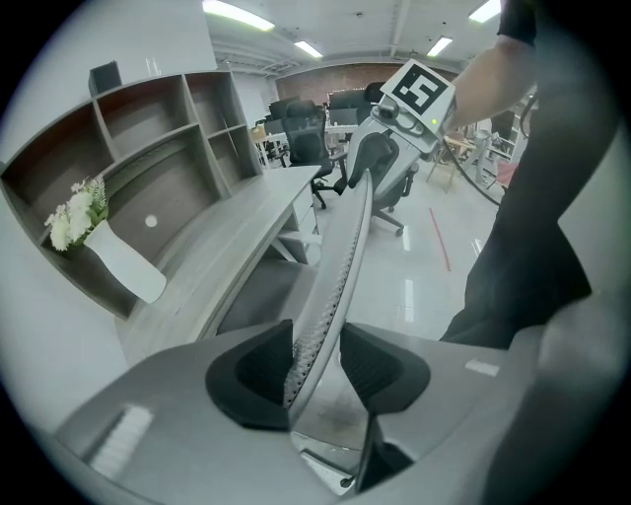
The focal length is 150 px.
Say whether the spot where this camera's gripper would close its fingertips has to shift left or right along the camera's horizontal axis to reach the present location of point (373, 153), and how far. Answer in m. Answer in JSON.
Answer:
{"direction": "right", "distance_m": 0.093}

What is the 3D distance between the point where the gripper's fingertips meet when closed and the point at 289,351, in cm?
3.6

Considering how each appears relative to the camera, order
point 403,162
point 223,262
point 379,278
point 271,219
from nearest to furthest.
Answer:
1. point 403,162
2. point 223,262
3. point 271,219
4. point 379,278

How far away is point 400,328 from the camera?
2.554ft

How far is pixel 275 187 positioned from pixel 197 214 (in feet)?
1.267

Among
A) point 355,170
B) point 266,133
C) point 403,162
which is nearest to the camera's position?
point 403,162

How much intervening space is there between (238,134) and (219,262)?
2.327 feet

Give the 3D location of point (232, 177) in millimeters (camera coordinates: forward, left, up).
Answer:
(715, 457, 416)

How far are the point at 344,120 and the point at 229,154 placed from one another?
2163 millimetres

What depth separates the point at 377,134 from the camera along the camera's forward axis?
0.601ft

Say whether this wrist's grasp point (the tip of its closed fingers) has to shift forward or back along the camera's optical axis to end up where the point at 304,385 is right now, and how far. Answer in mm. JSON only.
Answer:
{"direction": "back", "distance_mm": 26}

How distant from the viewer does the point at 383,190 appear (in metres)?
0.202

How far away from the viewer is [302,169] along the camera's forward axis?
70.7cm

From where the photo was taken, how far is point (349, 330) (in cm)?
9.6

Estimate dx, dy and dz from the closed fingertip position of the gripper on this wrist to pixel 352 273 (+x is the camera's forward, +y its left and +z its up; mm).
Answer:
(16, -25, 34)

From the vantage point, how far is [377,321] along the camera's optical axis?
0.840 metres

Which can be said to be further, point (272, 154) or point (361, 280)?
point (272, 154)

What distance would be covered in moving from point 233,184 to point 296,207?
0.440 meters

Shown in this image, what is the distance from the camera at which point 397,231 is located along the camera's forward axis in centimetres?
126.4

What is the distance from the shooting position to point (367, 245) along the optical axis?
1256mm

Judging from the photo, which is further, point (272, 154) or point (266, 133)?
point (272, 154)

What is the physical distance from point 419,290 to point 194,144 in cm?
151.5

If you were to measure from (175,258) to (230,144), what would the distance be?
0.661 metres

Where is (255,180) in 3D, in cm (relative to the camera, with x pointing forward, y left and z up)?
(70.4, 30.5, 36.9)

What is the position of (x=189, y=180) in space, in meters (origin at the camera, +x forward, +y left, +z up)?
(0.497, 0.543, 0.313)

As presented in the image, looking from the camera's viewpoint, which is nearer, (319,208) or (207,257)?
(207,257)

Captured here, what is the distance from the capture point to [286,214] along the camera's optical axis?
0.545 meters
